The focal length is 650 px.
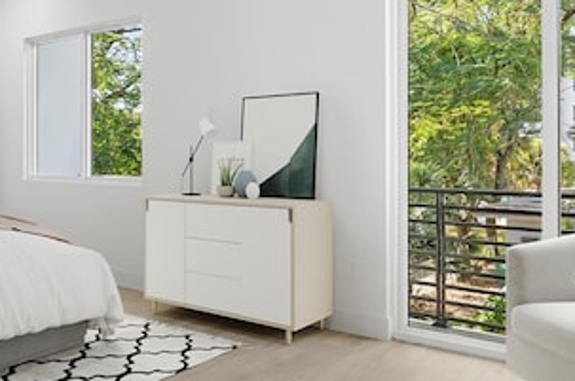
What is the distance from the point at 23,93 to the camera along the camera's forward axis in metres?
5.31

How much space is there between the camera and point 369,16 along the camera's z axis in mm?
3585

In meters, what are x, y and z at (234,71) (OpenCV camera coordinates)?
(-0.34, -0.75, 4.08)

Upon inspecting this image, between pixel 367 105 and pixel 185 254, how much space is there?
1334 millimetres

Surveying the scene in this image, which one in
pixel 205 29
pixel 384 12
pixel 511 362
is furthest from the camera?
pixel 205 29

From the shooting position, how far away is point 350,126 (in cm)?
367

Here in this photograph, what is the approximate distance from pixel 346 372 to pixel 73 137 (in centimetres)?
312

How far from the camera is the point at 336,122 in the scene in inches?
146

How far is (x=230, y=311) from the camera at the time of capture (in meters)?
3.65

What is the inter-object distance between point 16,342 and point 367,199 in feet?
6.37

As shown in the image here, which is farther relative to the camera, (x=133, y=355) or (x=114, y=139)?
(x=114, y=139)

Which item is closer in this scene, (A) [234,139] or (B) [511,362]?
(B) [511,362]

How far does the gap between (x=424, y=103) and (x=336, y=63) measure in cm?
51

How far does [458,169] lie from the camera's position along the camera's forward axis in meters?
3.63

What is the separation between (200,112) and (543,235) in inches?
82.5

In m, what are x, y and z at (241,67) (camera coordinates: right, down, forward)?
(-0.29, -0.77, 4.05)

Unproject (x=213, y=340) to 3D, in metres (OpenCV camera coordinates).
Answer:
(-0.40, 0.78, 3.47)

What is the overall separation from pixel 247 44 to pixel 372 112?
0.94m

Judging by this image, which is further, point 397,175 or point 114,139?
point 114,139

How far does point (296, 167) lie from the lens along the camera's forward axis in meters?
3.81

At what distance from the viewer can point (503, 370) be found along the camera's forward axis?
3229 mm

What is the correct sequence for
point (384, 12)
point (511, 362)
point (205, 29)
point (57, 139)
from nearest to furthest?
1. point (511, 362)
2. point (384, 12)
3. point (205, 29)
4. point (57, 139)

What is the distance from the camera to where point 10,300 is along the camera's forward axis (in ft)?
8.54
